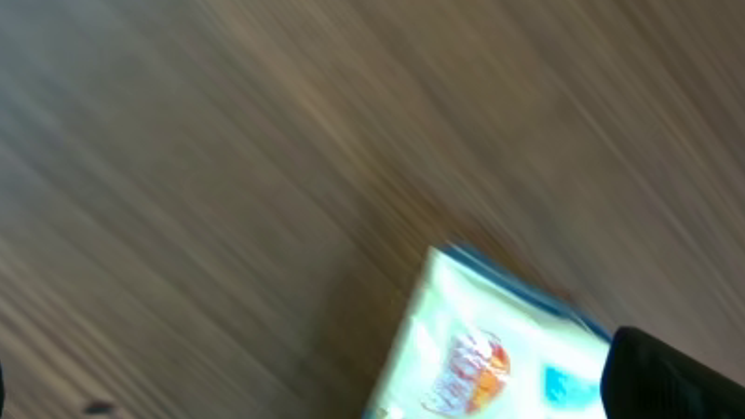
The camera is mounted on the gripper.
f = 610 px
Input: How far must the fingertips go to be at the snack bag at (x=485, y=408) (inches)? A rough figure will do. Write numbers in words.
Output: Seven inches
